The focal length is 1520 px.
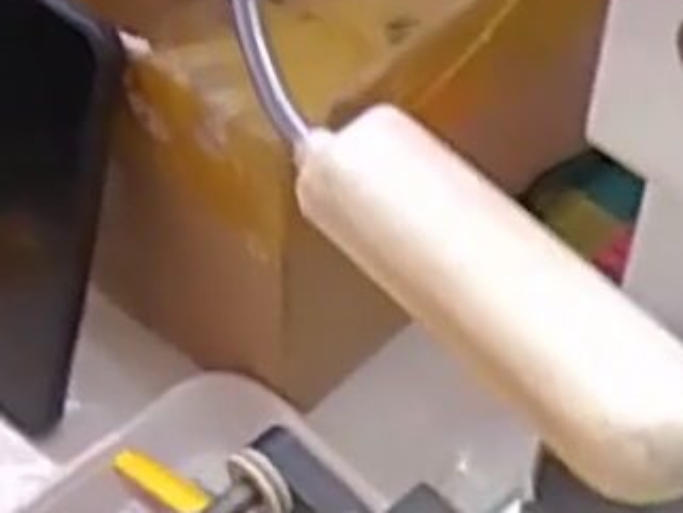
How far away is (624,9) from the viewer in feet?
1.058

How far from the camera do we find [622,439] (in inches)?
8.74

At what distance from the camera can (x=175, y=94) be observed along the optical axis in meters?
0.434

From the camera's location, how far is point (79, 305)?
0.564m

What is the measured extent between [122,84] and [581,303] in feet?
0.789

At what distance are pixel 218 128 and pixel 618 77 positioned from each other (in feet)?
0.435

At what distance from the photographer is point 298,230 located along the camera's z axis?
47.8 cm

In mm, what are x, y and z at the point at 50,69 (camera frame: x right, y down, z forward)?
(-88, -56, 453)

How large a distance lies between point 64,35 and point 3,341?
173 millimetres

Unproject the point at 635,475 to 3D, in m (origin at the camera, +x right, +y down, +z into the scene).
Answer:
(0.042, 0.031, 0.224)

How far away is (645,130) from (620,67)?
1.6cm

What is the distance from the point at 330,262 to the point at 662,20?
0.189m

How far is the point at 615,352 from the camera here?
0.232 m

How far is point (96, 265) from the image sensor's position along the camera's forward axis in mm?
551

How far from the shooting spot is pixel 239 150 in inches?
17.12

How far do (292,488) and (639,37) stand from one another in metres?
0.133

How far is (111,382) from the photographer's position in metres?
0.548

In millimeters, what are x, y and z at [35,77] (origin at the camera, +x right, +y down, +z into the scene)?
(-94, -55, 461)
